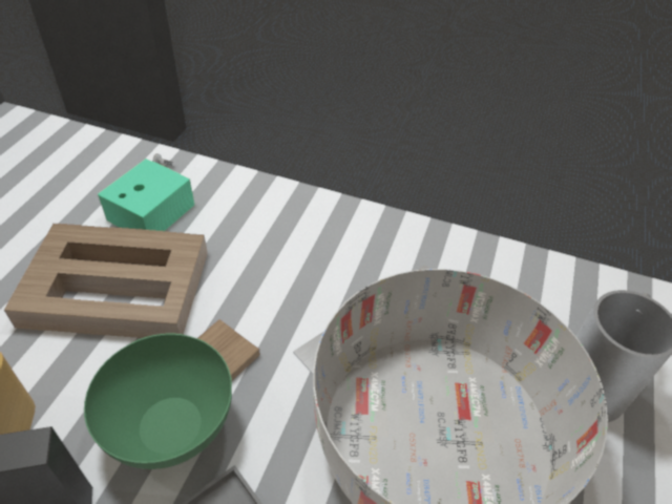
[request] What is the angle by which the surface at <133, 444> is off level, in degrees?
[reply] 45°.
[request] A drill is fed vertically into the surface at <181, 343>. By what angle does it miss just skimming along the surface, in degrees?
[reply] 11°.
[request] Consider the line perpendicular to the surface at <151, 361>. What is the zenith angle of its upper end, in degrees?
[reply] 63°.
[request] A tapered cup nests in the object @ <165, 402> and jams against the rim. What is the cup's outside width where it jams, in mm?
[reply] 116 millimeters.
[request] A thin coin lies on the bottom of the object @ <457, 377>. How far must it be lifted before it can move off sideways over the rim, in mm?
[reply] 94 millimeters.
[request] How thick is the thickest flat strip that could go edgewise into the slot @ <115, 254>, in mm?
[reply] 25 millimeters.
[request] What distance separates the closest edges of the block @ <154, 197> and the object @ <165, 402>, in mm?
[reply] 177 millimeters.
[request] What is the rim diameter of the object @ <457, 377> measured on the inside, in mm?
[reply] 226 millimeters.
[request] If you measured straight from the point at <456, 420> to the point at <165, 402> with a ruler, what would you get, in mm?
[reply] 267 millimeters.
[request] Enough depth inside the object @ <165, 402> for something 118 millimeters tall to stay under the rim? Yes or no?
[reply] No.
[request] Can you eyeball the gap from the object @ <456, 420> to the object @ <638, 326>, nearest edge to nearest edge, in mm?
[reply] 14 millimeters.
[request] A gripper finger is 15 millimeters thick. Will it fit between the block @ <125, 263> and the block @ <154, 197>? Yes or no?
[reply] No.
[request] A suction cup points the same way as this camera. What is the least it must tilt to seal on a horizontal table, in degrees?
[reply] 43°.
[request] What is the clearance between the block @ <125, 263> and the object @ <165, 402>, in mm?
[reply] 38 millimeters.
